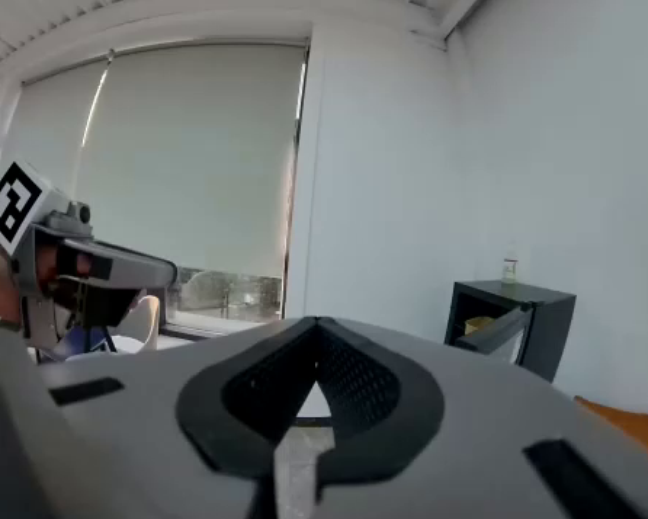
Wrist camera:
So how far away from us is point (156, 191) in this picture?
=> Maybe 111.1 centimetres.
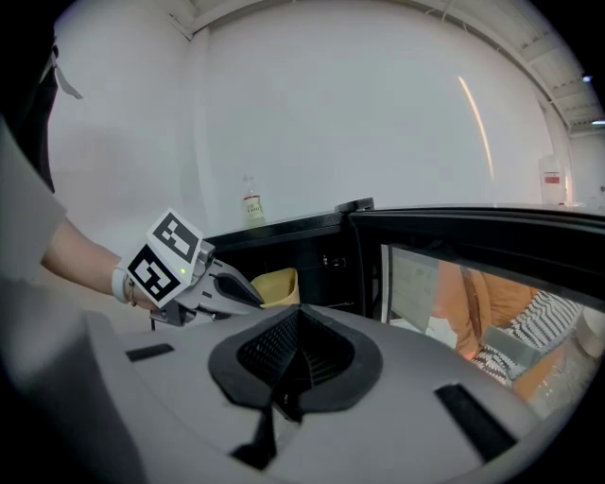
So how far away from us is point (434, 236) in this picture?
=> Maybe 8.6 centimetres.
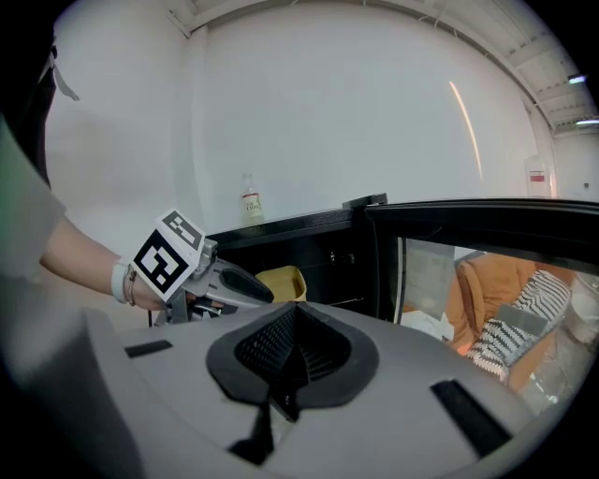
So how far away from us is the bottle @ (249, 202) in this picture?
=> Maybe 48.3 centimetres.
